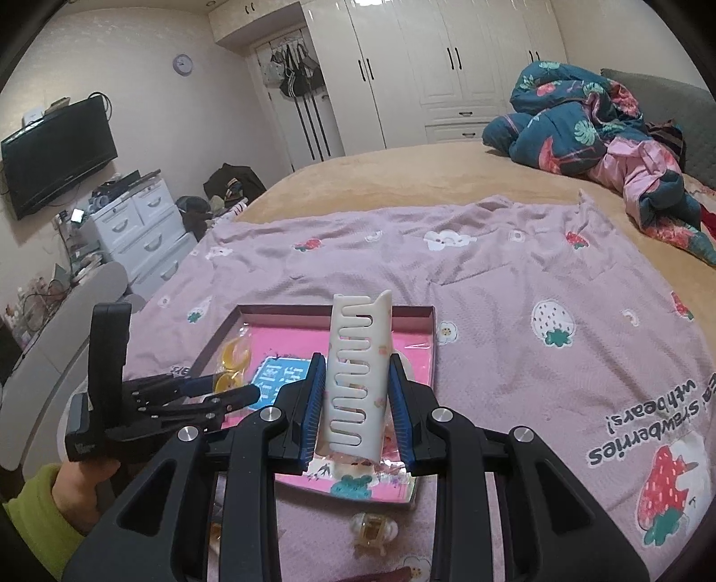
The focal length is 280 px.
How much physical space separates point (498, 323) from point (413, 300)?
0.402ft

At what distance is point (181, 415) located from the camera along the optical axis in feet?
0.50

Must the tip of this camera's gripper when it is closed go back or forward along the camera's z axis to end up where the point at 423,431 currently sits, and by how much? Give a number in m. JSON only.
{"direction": "back", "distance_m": 0.057}

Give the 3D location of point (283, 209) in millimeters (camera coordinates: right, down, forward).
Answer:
(-250, -296, 905)

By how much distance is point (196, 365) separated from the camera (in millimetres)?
328

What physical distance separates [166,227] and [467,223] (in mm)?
1550

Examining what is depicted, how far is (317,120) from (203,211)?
1924mm

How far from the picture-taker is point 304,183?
1.16 meters

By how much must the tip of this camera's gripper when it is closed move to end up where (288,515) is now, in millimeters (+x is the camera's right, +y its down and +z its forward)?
(-63, 168, 59)

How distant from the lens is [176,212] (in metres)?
1.35

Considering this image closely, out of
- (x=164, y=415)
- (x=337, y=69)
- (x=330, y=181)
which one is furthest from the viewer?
(x=337, y=69)

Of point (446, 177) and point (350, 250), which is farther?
point (446, 177)

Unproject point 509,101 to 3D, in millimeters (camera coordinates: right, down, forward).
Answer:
(1372, -1725, 1716)

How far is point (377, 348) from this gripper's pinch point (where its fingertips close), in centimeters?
2.1

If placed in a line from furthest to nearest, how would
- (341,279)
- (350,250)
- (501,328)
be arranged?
(350,250), (341,279), (501,328)

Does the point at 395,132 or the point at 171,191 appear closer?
the point at 171,191

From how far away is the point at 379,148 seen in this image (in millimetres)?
2321

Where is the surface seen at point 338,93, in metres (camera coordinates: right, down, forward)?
(-0.161, -1.835, 2.027)

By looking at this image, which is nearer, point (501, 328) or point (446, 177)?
point (501, 328)

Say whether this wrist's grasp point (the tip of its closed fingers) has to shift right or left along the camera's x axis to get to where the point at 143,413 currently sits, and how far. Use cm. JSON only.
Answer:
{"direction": "left", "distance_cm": 15.6}

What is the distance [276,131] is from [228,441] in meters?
3.58

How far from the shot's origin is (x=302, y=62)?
2234 millimetres

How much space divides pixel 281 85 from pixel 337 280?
3219 millimetres

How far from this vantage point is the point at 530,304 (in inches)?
12.10

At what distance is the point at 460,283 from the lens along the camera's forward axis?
1.243ft

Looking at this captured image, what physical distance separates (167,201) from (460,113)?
7.850 ft

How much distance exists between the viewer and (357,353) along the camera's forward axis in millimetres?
117
